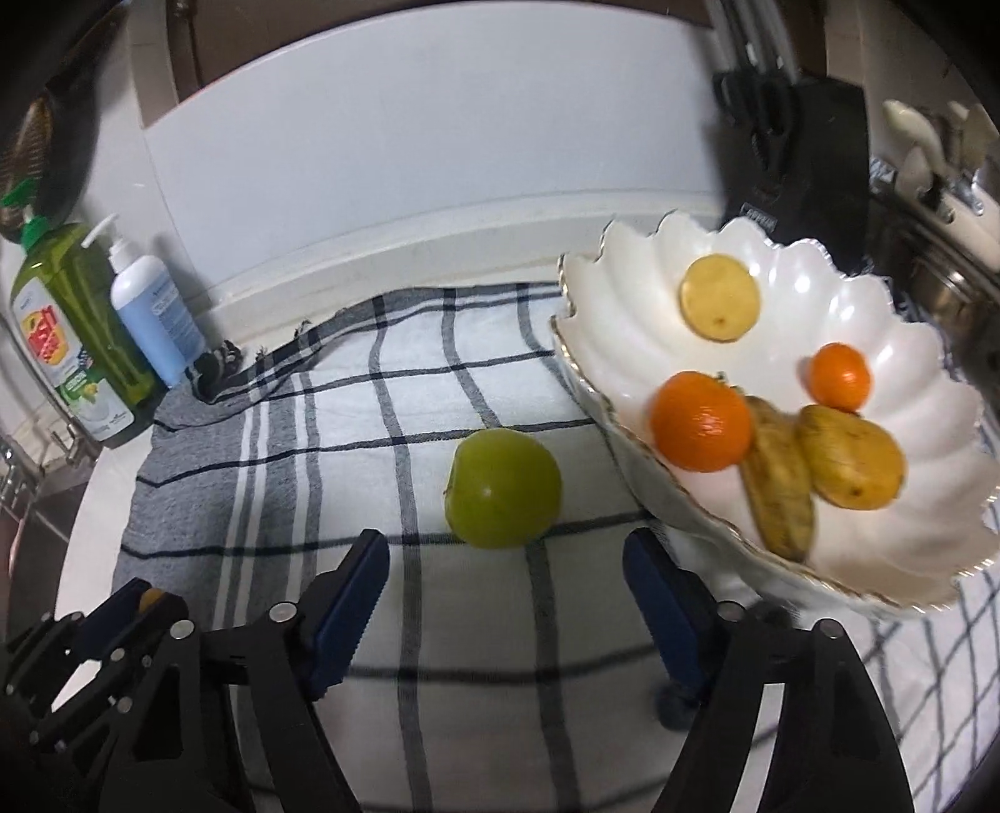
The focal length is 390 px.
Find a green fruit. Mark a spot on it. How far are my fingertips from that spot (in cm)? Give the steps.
Where the fingertips would meet: pixel (508, 535), depth ≈ 12.9 cm
Green fruit: pixel (503, 488), depth ≈ 13.6 cm
Forward = object depth − fingertip depth = 13.6 − 12.9 = 0.7 cm
Right of the fingertips ≈ -0.2 cm
Down from the fingertips ≈ -1.6 cm
Total distance = √(forward² + right² + down²) = √(0.7² + (-0.2)² + (-1.6)²) = 1.8 cm
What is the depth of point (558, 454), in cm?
19.1
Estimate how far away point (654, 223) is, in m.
0.310
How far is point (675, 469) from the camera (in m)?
0.155
